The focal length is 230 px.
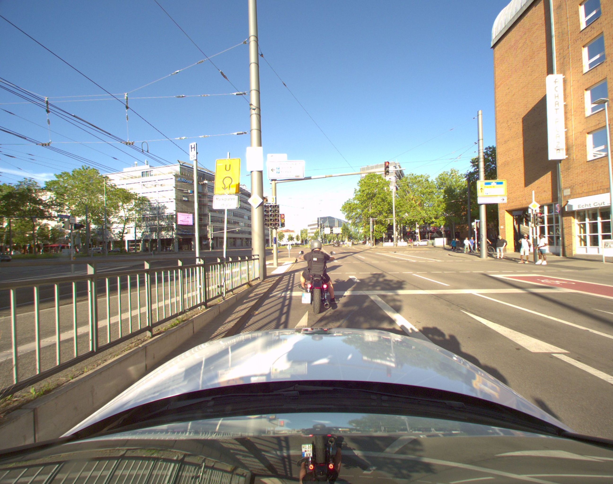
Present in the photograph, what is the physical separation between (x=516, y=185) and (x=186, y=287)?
25962mm

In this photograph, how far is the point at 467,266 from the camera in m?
13.3

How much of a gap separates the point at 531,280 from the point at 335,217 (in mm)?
29848

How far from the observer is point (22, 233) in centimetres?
6523

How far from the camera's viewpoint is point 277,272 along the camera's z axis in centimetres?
1133

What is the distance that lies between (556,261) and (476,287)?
37.9 ft

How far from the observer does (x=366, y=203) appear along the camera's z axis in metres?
61.3

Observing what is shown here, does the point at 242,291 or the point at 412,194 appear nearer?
the point at 242,291

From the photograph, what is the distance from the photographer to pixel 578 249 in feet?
50.3

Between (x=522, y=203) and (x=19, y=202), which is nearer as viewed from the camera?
(x=522, y=203)

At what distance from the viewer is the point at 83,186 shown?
48.7 m

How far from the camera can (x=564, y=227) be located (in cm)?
1591

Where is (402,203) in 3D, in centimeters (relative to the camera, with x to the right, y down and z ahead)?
(2447, -990, 6120)

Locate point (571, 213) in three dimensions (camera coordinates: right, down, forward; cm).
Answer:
(1762, -178, 1553)

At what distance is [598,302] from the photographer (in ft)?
17.8

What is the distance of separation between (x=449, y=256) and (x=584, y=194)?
9080 millimetres

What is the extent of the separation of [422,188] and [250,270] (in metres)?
62.0

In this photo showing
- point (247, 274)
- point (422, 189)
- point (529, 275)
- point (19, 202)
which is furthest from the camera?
point (422, 189)

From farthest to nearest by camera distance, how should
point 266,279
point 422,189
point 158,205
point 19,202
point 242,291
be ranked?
point 158,205 > point 422,189 > point 19,202 > point 266,279 > point 242,291

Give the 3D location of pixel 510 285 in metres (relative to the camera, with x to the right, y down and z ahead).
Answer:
(6.56, 1.47, 7.55)

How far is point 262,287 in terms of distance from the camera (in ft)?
23.5

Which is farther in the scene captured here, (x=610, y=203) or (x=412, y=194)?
(x=412, y=194)

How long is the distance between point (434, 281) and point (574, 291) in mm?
3580
